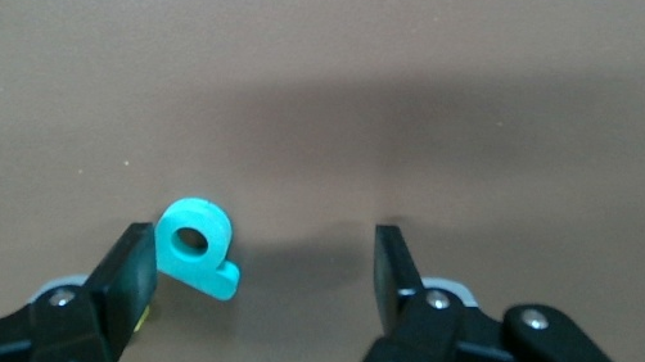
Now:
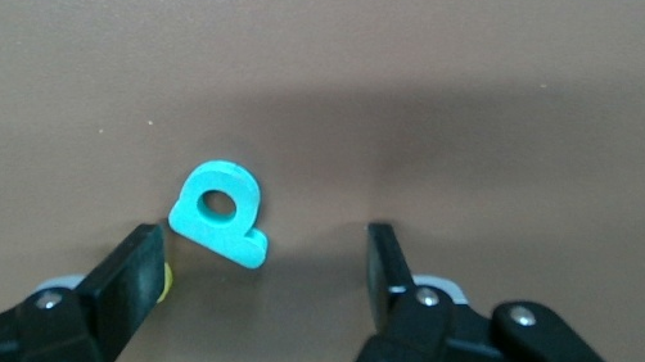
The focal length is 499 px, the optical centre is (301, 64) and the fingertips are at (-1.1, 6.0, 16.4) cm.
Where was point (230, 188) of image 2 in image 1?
[202, 225]
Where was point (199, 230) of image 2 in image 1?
[174, 265]
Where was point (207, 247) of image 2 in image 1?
[181, 280]
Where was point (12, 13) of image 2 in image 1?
out of view
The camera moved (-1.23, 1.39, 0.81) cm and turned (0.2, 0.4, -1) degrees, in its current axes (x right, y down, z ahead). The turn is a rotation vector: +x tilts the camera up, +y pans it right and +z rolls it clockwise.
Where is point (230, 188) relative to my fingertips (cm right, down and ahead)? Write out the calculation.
Match in image 1: (202, 225)
Lens distortion: small
Without the rotation = (202, 225) rotated by (-0.2, -0.4, 1) degrees = (195, 225)
Shift in y = 225 - 188 = 37 px
Pixels from centre = 225 - 64 = 161 px
Depth = (focal length * move down - pixels from centre * move ahead) / shift = (499 * 1.39 - 161 * 0.81) / 37 = (693.61 - 130.41) / 37 = 563.2 / 37 = 15.2 cm
Right of the camera = (x - centre x) * depth / focal length = (230 - 301) * 15.2 / 499 = -2.2 cm
Down from the camera = (y - centre y) * depth / focal length = (188 - 64) * 15.2 / 499 = 3.8 cm
From the fingertips = (right, down, depth) - fingertips = (-2.2, 3.8, 15.2) - (-1.1, 6.0, 16.4) = (-1.1, -2.2, -1.2) cm
Between the fingers? no
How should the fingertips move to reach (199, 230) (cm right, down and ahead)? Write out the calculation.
Match in image 1: (174, 265)
Lens distortion: small
Without the rotation = (174, 265) rotated by (-0.2, -0.4, 1) degrees = (167, 265)
Shift in y = 265 - 230 = 35 px
Pixels from centre = 265 - 64 = 201 px
Depth = (focal length * move down - pixels from centre * move ahead) / shift = (499 * 1.39 - 201 * 0.81) / 35 = (693.61 - 162.81) / 35 = 530.8 / 35 = 15.2 cm
Right of the camera = (x - centre x) * depth / focal length = (199 - 301) * 15.2 / 499 = -3.1 cm
Down from the camera = (y - centre y) * depth / focal length = (230 - 64) * 15.2 / 499 = 5.1 cm
From the fingertips = (right, down, depth) - fingertips = (-3.1, 5.1, 15.2) - (-1.1, 6.0, 16.4) = (-2.0, -0.9, -1.2) cm
Between the fingers? maybe
